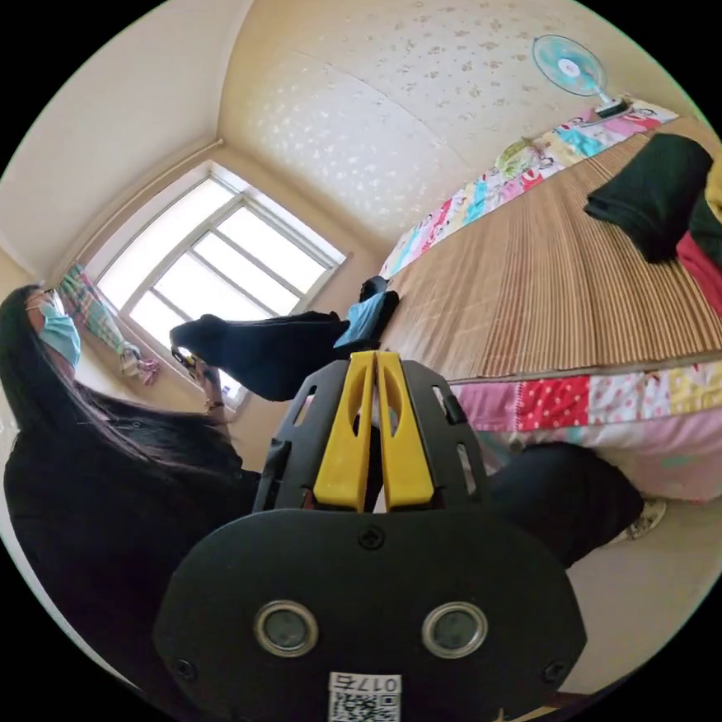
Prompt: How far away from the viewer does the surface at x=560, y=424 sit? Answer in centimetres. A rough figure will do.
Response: ~24 centimetres

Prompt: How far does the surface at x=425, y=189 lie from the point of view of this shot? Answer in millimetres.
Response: ~1551 millimetres

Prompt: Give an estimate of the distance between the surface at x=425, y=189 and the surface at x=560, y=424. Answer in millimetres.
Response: ~2012 millimetres

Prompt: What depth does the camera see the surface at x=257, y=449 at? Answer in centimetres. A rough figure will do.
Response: ~188 centimetres

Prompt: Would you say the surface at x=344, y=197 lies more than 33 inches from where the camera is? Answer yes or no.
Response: yes

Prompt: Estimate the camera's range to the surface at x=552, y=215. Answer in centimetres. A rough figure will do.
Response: ~44 centimetres

